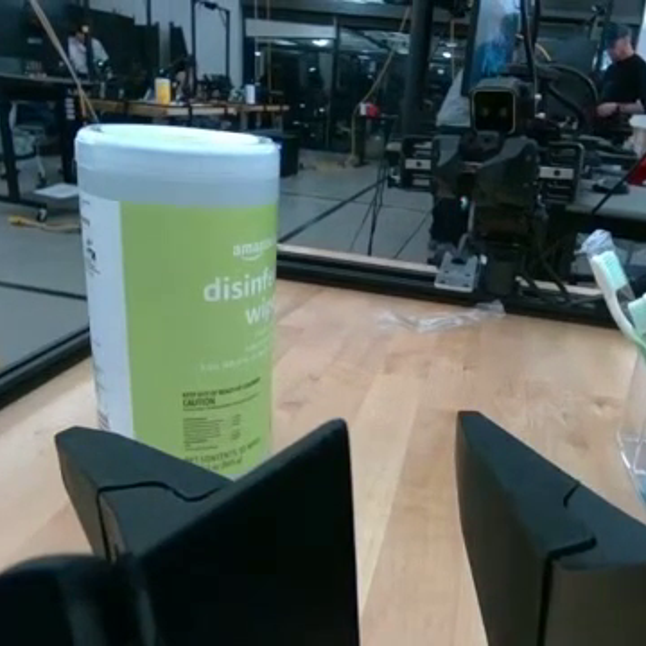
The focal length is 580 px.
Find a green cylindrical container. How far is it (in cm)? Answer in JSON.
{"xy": [178, 182], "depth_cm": 28.4}
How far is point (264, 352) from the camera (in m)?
0.358
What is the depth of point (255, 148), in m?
0.305
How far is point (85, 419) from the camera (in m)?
0.440
